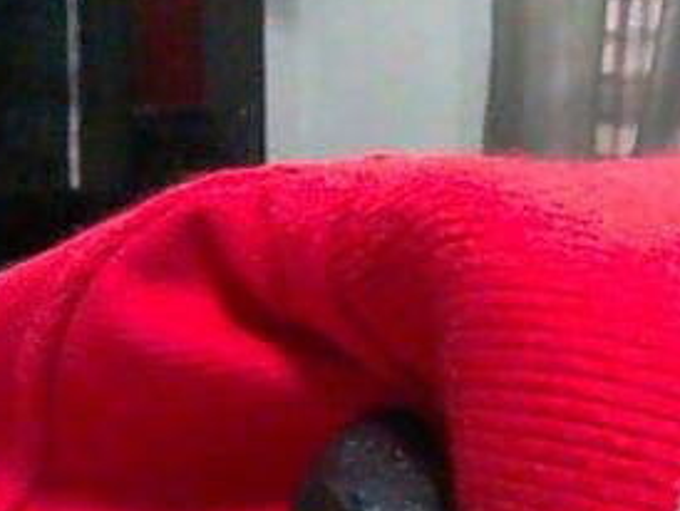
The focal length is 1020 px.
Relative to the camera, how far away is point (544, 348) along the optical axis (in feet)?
0.20

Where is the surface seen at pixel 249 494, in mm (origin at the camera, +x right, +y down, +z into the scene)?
(-9, 25, 102)

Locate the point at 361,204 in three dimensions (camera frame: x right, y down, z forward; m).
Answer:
(0.002, -0.004, 0.081)

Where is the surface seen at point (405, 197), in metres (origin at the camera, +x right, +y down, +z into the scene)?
(0.005, -0.004, 0.076)

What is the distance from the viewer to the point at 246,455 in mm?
100

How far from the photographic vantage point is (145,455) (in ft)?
0.34

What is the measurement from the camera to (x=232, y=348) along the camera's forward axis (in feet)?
0.32

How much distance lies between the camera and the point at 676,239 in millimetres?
63

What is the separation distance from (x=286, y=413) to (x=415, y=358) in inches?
0.84

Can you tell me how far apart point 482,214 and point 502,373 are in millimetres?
12

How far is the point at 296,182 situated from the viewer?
0.299ft

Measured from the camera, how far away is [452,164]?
76 mm

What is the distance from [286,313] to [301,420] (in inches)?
0.41

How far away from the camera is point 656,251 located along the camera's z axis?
0.203 ft

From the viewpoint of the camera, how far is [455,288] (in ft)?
0.22
